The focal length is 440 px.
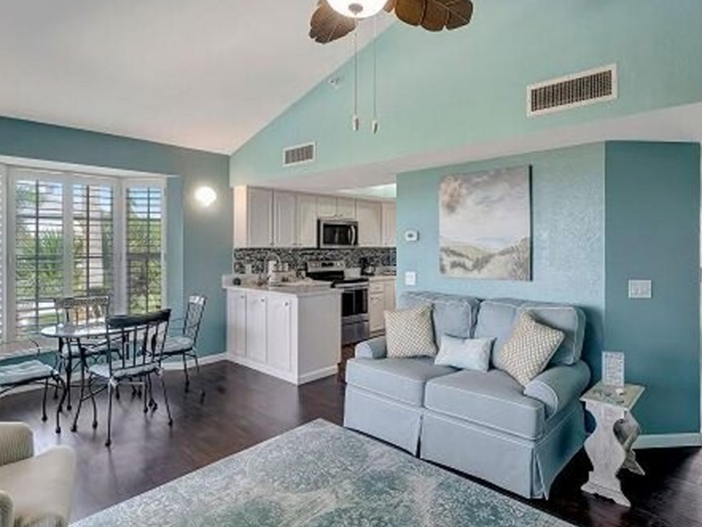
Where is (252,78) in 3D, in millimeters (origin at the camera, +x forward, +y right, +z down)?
(4008, -859, -1659)

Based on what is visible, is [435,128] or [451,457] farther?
[435,128]

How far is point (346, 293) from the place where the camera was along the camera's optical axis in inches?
239

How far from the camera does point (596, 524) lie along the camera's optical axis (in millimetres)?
2178

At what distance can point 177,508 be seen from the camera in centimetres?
251

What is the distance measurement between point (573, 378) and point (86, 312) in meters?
4.35

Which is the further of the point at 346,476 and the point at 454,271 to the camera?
the point at 454,271

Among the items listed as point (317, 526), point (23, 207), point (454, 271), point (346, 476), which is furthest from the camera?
point (23, 207)

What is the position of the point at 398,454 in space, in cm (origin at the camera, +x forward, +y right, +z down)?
(297, 33, 125)

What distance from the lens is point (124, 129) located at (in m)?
4.61

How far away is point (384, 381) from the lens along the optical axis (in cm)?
317

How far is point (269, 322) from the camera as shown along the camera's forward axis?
16.0 feet

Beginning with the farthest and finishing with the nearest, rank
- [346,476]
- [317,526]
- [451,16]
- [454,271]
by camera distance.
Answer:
[454,271] > [346,476] > [317,526] > [451,16]

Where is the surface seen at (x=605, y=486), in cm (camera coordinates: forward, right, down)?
(241, 143, 124)

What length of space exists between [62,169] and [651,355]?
547 centimetres

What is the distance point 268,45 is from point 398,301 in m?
2.42

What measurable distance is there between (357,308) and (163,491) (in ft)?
12.5

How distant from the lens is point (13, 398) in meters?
4.42

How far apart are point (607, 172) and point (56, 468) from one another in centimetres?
349

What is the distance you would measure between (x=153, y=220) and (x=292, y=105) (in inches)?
81.5

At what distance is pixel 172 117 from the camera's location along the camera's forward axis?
4440mm

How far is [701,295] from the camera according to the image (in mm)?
2994
